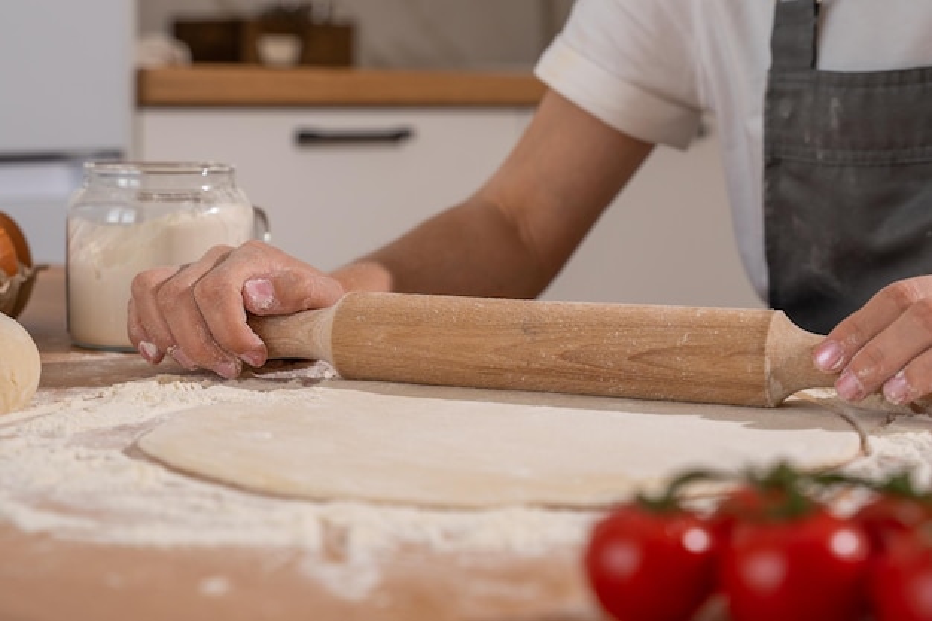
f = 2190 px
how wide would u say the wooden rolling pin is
around 0.046 m
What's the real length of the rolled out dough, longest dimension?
around 0.358 m
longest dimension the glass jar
around 0.124 m
